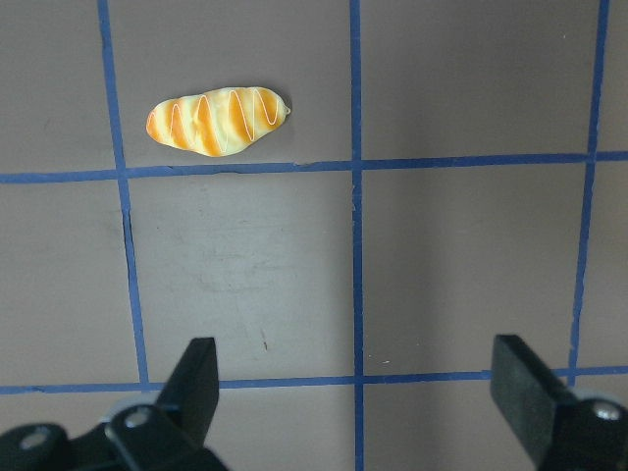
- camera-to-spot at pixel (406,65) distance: 0.446 metres.
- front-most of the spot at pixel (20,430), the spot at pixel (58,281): The spot at pixel (20,430).
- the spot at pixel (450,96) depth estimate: 0.452 metres.
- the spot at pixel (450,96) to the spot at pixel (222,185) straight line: 0.245 metres.
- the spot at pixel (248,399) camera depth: 0.518 metres.
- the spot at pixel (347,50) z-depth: 0.442 metres.
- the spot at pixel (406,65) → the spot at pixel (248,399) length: 0.395 metres.
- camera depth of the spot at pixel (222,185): 0.468 metres.
